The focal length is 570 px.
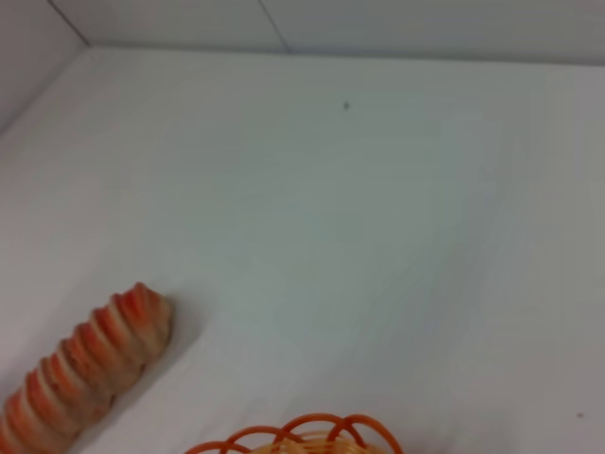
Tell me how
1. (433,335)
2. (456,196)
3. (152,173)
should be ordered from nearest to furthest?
(433,335) → (456,196) → (152,173)

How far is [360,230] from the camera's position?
395mm

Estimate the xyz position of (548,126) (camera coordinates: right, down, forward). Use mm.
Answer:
(155, -66, 374)

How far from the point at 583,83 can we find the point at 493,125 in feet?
0.20

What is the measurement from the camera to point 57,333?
1.570 ft

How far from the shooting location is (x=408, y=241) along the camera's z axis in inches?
14.56

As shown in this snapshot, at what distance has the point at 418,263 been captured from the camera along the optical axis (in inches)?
14.03

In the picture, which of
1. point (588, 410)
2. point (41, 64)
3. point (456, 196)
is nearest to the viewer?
point (588, 410)

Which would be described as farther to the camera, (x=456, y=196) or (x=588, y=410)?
(x=456, y=196)

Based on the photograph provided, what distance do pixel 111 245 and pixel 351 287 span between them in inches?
10.09

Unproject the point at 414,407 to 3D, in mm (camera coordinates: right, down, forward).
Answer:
(56, 95, 304)

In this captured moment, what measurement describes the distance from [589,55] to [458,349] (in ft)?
0.73

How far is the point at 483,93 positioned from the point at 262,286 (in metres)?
0.21

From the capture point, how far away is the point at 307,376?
34.4 centimetres

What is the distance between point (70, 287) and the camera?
509 millimetres

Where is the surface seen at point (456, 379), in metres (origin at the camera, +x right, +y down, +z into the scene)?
(0.077, 0.080, 0.303)

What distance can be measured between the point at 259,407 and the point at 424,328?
0.362ft

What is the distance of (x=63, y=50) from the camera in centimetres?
84.0

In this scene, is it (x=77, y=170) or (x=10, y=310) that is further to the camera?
(x=77, y=170)

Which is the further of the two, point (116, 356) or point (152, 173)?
point (152, 173)

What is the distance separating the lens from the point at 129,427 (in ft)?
1.26

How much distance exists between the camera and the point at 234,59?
627mm

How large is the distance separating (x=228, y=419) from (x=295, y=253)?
121mm
